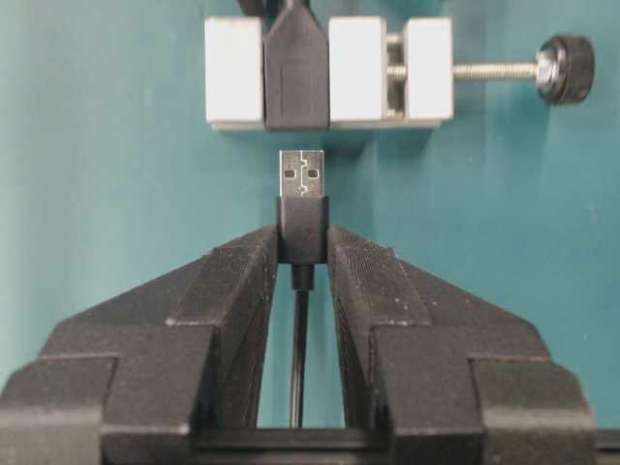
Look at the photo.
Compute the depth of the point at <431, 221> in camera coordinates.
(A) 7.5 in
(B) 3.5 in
A
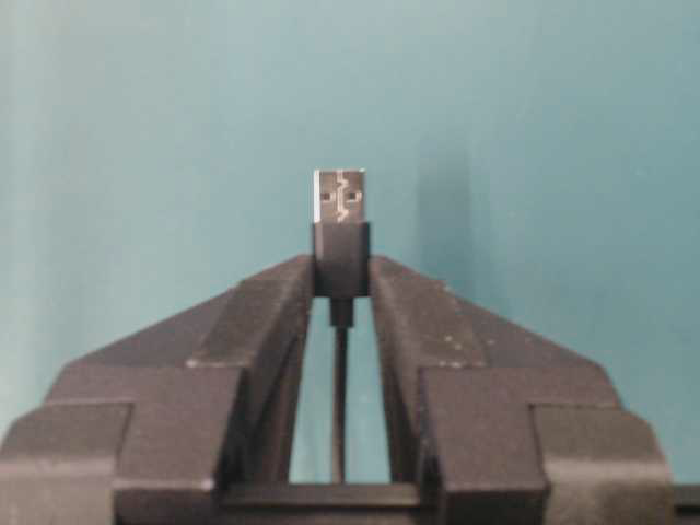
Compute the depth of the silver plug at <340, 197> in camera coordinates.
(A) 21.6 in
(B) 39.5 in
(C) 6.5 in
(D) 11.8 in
C
